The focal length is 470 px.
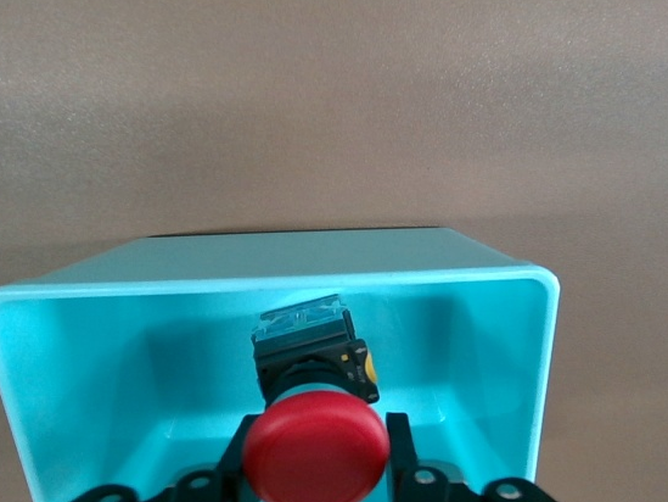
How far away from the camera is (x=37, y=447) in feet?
0.411

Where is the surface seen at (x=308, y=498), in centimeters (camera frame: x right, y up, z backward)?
(-0.7, -6.6, -12.4)

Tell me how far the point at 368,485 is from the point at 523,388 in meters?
0.053

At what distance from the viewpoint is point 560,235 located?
0.614 feet

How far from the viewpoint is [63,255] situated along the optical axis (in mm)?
185

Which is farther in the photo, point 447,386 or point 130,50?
point 447,386

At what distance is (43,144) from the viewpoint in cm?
17.2

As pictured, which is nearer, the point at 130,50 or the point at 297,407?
the point at 297,407

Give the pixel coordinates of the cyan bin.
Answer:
(517,285)

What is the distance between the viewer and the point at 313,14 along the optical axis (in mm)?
161

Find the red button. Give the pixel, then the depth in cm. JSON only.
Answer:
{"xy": [318, 451], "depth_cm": 12.1}

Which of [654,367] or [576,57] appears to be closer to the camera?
[576,57]

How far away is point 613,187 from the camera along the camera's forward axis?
7.15 inches

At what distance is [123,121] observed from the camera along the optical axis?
17.1cm

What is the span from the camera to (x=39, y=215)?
0.180 meters

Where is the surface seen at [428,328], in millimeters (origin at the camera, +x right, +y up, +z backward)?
(40, -33, -198)

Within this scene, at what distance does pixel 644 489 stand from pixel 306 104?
0.820ft

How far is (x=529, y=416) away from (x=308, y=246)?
0.280 ft

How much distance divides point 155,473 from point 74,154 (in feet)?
0.420
